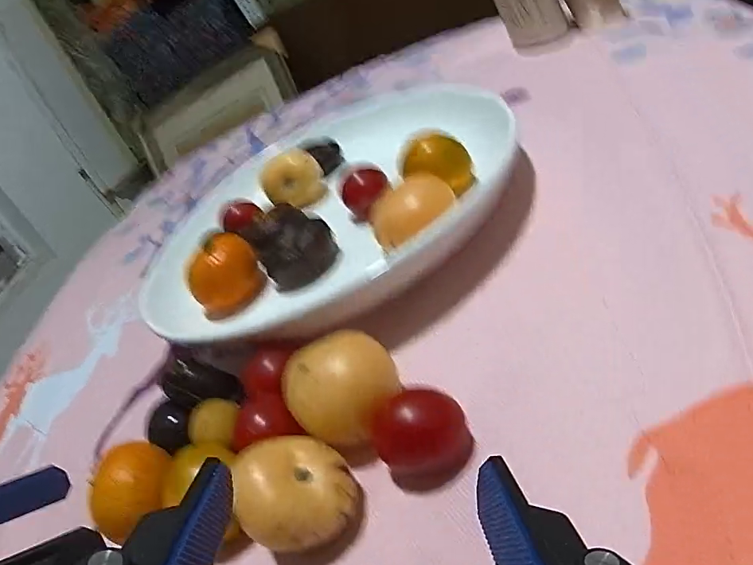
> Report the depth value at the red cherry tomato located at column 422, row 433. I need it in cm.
Roughly 14.4 cm.
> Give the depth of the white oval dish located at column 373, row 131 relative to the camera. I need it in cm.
Roughly 35.7 cm.
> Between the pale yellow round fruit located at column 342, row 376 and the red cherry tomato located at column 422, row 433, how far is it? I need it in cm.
Roughly 3.4 cm.
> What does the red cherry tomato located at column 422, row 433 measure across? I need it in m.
Roughly 0.030 m.
